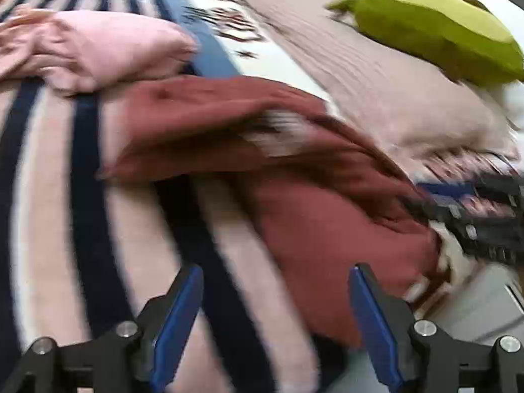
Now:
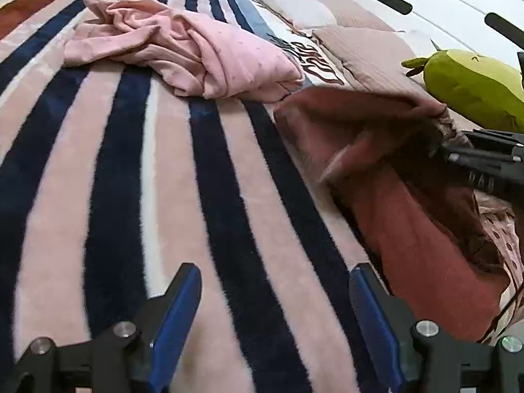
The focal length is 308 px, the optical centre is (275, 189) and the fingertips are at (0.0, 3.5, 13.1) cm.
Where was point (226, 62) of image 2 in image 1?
[97, 53]
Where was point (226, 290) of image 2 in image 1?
[82, 281]
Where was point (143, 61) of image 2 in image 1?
[32, 72]
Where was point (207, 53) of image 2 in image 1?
[81, 49]
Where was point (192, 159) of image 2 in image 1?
[66, 157]
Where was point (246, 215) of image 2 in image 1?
[108, 203]
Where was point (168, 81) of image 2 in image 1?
[53, 85]
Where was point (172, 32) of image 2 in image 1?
[52, 37]
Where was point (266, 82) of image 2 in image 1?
[151, 60]
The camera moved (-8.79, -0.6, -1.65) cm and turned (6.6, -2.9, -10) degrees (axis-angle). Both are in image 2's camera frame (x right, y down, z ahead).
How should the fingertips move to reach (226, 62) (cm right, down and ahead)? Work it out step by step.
Same point in image 1: (97, 53)
Lens distortion: too large to triangulate
Estimated depth ≈ 28.1 cm
Right of the camera ≈ -4.8 cm
Down from the camera ≈ -12.5 cm
Offset = (right, down, depth) − fingertips = (-4.8, -12.5, 28.1) − (0.0, 3.5, 13.1) = (-4.8, -16.0, 15.0) cm
Would the fingertips close on that exact spot? no
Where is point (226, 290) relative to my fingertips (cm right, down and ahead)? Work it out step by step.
Same point in image 1: (82, 281)
Lens distortion: too large to triangulate
Estimated depth ≈ 16.3 cm
Right of the camera ≈ -2.7 cm
Down from the camera ≈ 5.6 cm
Offset = (right, down, depth) − fingertips = (-2.7, 5.6, 16.3) − (0.0, 3.5, 13.1) = (-2.7, 2.1, 3.2) cm
Would the fingertips close on that exact spot? no
